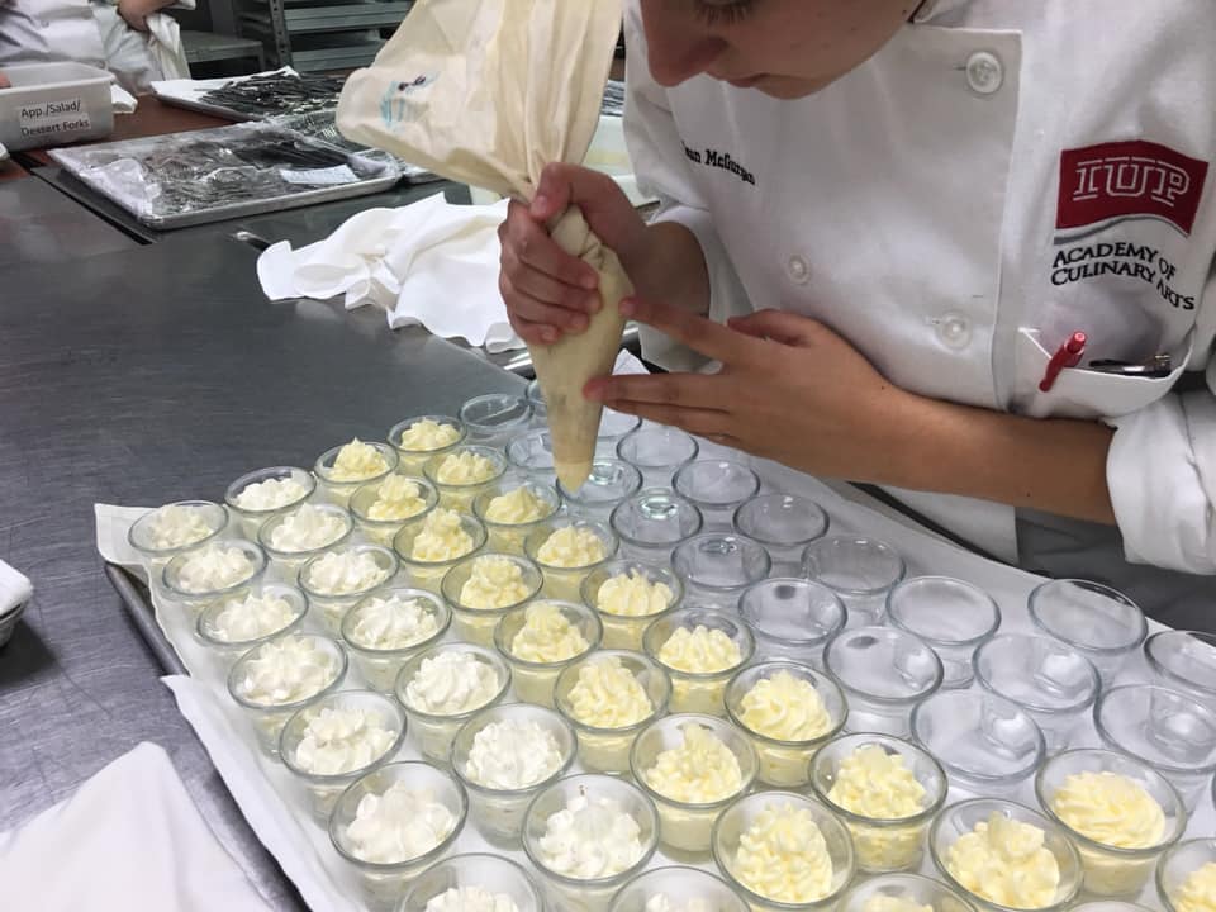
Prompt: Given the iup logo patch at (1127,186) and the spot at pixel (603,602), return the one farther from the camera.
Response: spot at pixel (603,602)

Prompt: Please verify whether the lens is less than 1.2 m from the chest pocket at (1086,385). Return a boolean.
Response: true

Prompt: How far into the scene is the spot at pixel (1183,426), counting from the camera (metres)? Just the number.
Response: 0.734

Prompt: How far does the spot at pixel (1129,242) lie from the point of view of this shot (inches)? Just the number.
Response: 28.1

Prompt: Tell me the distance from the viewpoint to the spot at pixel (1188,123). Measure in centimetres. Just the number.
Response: 67.5

